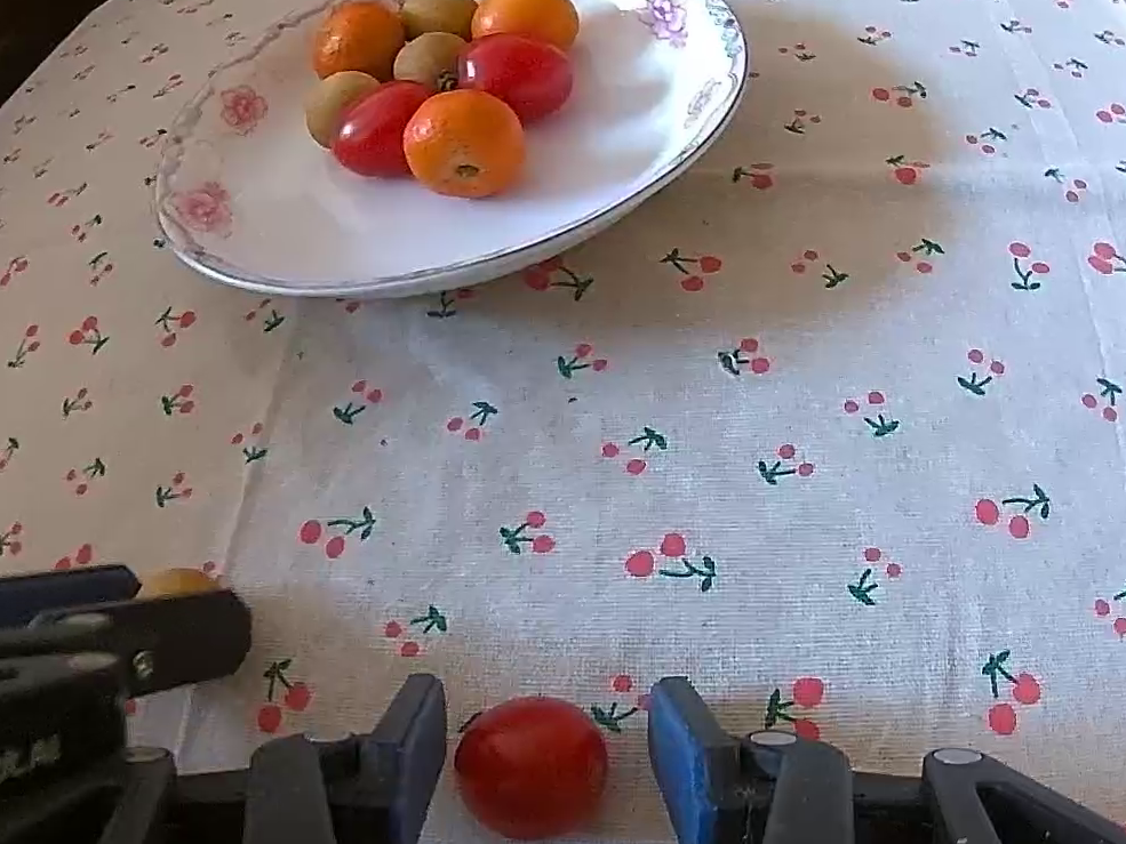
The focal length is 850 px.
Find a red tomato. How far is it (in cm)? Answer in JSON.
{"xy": [527, 761], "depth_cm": 13.4}
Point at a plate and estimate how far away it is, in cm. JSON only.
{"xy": [254, 203], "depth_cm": 25.0}
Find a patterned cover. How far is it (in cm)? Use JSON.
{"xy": [972, 410], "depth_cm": 18.6}
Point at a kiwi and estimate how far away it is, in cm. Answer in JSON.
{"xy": [337, 90], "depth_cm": 24.8}
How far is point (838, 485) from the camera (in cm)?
18.5
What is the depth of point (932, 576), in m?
0.171
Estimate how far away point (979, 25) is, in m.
0.253
